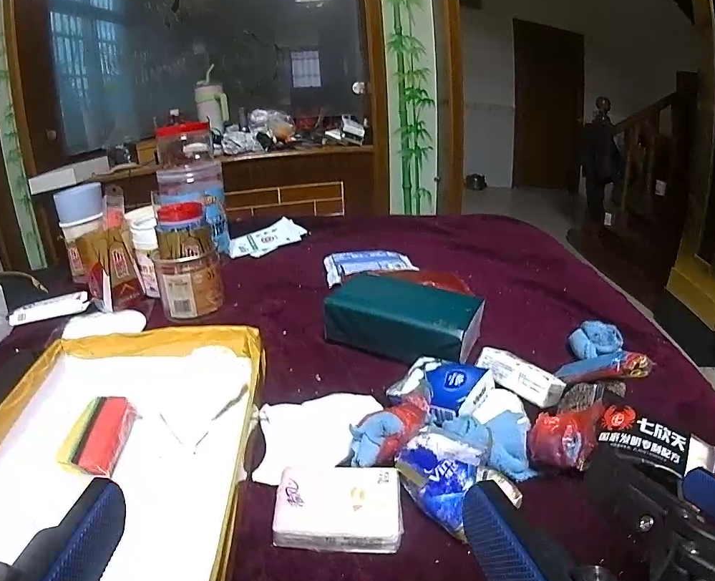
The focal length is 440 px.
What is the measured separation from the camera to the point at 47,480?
0.837 feet

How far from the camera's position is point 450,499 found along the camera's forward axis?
0.809ft

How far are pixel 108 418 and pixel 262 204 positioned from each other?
112.6cm

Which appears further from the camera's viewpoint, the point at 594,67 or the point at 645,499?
the point at 594,67

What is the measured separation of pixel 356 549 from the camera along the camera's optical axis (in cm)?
23.0

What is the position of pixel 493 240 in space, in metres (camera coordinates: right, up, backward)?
(0.244, 0.095, -0.761)

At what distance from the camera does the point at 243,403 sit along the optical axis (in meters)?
0.36

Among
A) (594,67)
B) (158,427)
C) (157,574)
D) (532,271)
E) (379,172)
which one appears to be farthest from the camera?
(594,67)

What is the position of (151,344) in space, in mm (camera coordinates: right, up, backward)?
(-205, -50, -402)

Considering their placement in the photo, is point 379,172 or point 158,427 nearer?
point 158,427

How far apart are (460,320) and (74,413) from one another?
1.207 ft

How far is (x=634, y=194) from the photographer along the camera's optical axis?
2898 mm

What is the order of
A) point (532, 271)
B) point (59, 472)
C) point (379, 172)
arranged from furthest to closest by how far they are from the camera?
1. point (379, 172)
2. point (532, 271)
3. point (59, 472)

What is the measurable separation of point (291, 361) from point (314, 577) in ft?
0.77

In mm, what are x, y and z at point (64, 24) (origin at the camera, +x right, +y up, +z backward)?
(-1063, 1113, -1203)

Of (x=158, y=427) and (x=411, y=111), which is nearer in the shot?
(x=158, y=427)

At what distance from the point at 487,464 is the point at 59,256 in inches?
65.90

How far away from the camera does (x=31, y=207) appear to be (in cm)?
140.9

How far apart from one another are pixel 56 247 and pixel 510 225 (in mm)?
1530

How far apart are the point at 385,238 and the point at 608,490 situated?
2.176 feet

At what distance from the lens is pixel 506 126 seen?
456.1cm

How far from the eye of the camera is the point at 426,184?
1574mm

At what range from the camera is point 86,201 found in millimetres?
514
